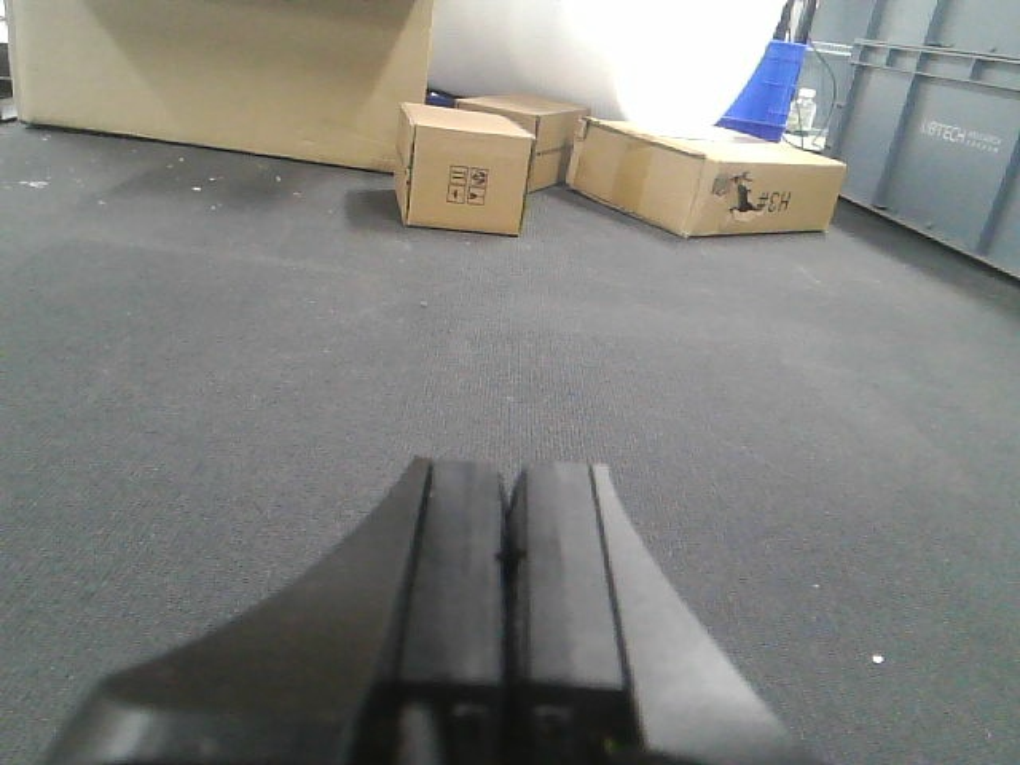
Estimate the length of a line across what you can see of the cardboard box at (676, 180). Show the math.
True span ≈ 32.5 cm
Endpoints: (570, 171), (836, 194)
Apparent span = √((836 − 570)² + (194 − 171)²) = 267 px
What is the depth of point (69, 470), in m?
0.336
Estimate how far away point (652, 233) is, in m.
0.865
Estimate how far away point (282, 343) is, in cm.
48.2
